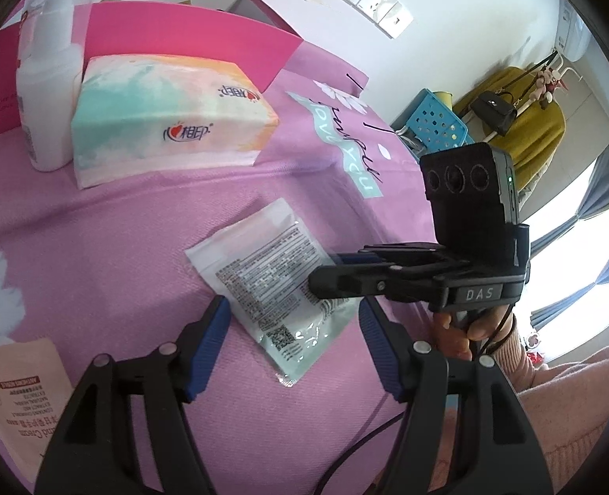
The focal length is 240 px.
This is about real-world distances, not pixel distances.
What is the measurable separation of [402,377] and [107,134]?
0.508ft

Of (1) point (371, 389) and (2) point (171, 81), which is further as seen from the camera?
(1) point (371, 389)

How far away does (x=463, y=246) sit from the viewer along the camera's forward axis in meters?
0.155

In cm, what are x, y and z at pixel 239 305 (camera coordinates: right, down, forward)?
(-3.4, 3.1, 12.4)

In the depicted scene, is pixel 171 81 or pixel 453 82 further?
pixel 453 82

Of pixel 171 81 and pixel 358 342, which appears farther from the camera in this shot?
pixel 358 342

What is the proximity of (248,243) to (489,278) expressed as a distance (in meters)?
0.135

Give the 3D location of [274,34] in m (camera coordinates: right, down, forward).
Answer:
(-0.023, -0.174, 0.139)

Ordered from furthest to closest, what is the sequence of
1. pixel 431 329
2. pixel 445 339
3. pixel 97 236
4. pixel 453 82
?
pixel 453 82 > pixel 431 329 > pixel 445 339 > pixel 97 236

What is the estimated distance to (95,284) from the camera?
3.29 inches

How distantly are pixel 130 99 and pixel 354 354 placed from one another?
0.201 m

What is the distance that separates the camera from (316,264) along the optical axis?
0.148 m

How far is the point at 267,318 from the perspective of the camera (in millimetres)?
128

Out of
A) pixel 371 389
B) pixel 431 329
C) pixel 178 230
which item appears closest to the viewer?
pixel 178 230

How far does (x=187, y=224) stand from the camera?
5.05 inches

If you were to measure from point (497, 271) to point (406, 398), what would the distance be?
0.321ft

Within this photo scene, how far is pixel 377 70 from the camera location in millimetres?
483

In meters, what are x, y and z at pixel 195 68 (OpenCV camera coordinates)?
(-0.068, -0.114, 0.112)

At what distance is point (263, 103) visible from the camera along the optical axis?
13.6 cm

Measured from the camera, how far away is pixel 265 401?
10.7 centimetres

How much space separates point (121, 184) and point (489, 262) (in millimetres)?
236

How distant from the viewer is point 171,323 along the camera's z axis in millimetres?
100

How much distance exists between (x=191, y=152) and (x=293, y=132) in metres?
0.142
